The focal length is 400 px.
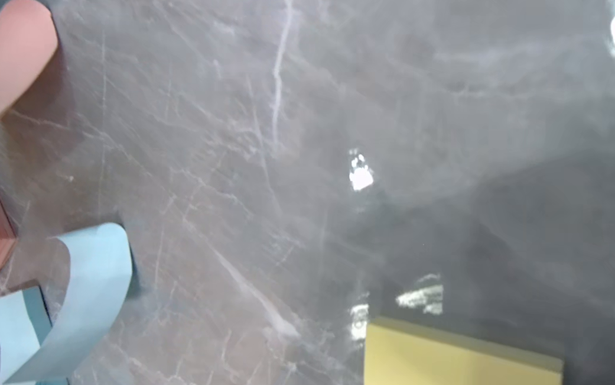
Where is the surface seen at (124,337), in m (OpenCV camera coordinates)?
(-0.084, 0.065, 0.206)

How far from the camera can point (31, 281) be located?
0.841 ft

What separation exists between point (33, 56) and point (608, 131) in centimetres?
24.0

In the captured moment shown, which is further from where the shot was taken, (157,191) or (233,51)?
(157,191)

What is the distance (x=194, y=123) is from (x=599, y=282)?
0.456 feet

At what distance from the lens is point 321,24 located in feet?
0.394

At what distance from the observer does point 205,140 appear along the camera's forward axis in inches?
6.14

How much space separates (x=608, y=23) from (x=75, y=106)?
0.688 ft

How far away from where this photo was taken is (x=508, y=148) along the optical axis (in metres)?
0.091

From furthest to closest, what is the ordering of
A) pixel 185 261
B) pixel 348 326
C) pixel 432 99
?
pixel 185 261 > pixel 348 326 > pixel 432 99

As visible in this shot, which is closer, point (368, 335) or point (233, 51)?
point (368, 335)

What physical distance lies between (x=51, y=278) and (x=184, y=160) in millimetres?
130

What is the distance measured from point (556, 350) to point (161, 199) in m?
0.152

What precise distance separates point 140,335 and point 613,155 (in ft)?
0.650

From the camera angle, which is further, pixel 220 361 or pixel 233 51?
pixel 220 361

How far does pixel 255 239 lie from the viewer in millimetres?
146

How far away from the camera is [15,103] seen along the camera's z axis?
23.8 cm

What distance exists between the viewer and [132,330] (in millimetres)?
201

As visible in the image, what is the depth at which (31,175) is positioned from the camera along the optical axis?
0.782 feet

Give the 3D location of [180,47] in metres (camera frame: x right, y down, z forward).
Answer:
(-0.044, -0.049, 0.158)

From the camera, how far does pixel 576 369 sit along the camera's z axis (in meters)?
0.085

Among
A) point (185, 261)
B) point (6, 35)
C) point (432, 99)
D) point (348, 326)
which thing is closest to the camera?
point (432, 99)

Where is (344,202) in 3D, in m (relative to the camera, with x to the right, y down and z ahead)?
(0.012, 0.003, 0.122)
